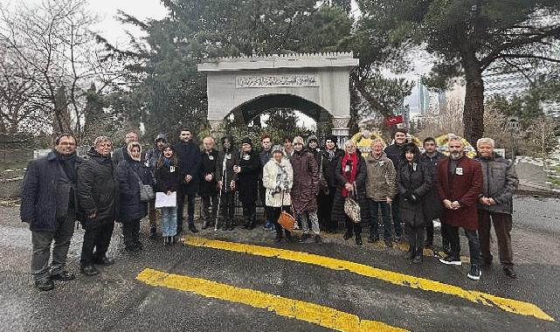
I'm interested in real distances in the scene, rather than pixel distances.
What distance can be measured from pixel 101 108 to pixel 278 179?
10586 millimetres

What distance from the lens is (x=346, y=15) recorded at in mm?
14789

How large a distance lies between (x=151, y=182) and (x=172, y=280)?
1.85 metres

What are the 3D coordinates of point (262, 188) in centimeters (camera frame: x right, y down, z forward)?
(-32, 41, 630)

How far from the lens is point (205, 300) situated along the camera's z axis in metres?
3.40

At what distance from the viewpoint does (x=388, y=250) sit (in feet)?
16.3

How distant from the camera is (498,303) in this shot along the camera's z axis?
343 cm

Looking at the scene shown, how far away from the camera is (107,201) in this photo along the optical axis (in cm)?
410

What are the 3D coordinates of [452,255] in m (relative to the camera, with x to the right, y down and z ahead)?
(2.29, 1.19, 4.52)

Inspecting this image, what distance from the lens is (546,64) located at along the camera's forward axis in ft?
36.7

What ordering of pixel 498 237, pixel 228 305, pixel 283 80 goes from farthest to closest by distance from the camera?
pixel 283 80, pixel 498 237, pixel 228 305

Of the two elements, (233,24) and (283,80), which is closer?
(283,80)

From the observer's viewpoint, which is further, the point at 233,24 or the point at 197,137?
the point at 233,24

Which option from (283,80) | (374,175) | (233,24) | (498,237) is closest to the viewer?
(498,237)

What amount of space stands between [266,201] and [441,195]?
2.46 meters

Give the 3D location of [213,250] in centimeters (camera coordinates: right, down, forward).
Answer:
(-96, 121, 489)

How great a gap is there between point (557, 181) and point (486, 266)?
1187 cm

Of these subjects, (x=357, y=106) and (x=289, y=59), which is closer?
(x=289, y=59)

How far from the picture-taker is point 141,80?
44.1 ft

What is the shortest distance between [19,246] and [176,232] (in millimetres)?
2360

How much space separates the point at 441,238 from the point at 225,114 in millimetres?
4962

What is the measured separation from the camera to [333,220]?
5.67m

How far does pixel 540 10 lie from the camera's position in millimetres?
9422
